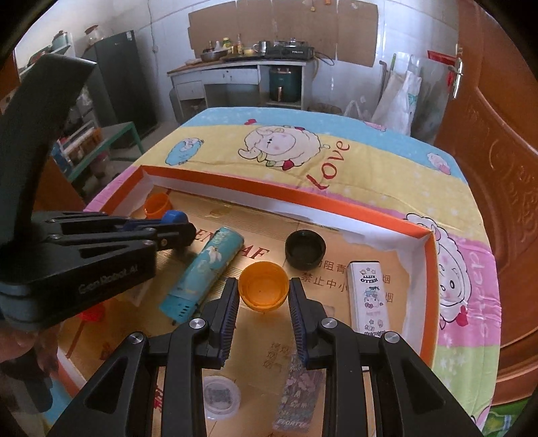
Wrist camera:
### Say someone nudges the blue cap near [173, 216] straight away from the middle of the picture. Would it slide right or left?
Left

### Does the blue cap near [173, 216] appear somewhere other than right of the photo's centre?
Yes

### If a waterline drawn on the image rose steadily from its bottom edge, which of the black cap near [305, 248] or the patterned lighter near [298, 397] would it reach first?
The patterned lighter

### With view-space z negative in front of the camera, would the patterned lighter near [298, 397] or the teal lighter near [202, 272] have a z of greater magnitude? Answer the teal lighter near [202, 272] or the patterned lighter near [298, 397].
The teal lighter

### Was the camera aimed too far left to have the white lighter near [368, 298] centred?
Yes

